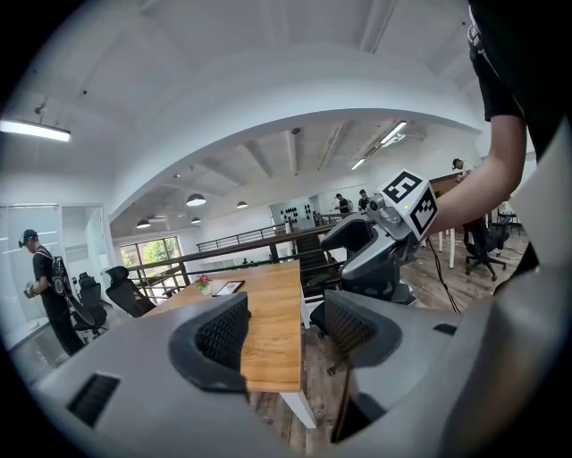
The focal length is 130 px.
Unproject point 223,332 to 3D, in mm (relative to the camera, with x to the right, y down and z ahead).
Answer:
(-38, 64, 65)

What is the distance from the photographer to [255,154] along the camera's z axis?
4139mm

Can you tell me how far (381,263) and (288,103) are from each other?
1.550 m

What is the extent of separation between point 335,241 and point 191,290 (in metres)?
1.172

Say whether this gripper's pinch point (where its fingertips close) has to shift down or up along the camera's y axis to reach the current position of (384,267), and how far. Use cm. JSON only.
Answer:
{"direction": "down", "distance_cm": 24.0}

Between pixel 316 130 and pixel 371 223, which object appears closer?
pixel 371 223

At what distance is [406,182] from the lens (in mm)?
158

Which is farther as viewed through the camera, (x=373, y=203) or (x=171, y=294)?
(x=171, y=294)

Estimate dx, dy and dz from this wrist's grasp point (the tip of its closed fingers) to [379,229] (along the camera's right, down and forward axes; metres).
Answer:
(0.142, -0.051, 0.082)

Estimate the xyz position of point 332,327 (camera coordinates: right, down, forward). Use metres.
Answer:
(0.032, 0.068, 0.077)

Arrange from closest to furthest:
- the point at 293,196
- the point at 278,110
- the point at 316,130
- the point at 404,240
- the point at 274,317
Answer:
the point at 404,240
the point at 274,317
the point at 278,110
the point at 316,130
the point at 293,196

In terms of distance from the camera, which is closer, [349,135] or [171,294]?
[171,294]

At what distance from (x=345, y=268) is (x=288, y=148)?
5.009 m

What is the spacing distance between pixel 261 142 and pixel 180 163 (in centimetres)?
298.7

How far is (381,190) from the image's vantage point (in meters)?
0.198

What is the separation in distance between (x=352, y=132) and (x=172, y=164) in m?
4.686

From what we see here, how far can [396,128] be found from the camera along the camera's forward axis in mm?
2378

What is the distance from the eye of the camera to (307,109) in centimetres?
104.9

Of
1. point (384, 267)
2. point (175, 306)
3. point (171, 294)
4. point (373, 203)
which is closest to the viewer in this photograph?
point (373, 203)

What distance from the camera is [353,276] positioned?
0.558 feet

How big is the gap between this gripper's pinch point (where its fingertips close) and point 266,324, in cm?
49.2

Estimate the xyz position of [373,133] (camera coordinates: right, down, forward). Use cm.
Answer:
(289.0, -314.2, 347.9)

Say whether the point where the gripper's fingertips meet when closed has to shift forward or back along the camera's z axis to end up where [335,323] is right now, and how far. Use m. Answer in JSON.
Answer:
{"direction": "back", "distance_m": 0.035}

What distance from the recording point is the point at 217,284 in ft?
3.089

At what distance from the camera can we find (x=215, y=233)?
6290 millimetres

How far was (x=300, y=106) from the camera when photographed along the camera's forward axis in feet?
3.418

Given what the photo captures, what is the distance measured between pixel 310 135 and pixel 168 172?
380.6cm
